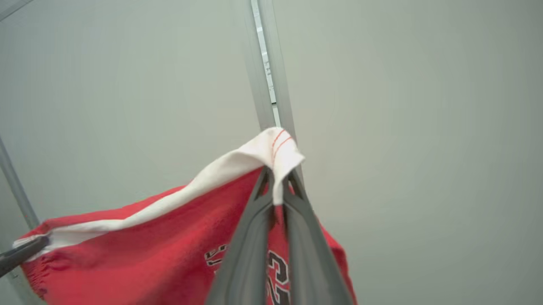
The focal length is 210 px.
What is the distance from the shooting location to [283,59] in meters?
0.40

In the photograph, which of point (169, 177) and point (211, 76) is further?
point (169, 177)

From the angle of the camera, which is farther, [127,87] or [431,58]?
[127,87]

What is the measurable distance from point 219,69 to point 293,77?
150 mm

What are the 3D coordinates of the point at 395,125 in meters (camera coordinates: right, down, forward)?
(0.245, -0.052, 0.404)

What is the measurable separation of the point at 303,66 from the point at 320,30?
69mm

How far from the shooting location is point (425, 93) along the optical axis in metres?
0.38

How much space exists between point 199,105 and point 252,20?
7.77 inches

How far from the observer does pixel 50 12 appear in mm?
435

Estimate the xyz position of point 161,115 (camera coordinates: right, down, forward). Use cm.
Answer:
(-24.5, -8.1, 46.6)

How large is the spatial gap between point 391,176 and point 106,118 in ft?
2.19

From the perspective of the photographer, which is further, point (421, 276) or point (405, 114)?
point (421, 276)

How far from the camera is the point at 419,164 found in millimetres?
419

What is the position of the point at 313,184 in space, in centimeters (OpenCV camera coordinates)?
(9.9, 7.3, 47.3)

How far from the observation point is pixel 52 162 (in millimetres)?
550

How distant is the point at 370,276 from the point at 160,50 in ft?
2.31

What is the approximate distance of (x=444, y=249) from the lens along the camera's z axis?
17.43 inches

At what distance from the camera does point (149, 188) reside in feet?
1.71

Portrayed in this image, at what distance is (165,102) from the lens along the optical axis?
0.46 meters

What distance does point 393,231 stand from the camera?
0.46 meters

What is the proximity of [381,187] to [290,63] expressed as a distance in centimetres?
32.3
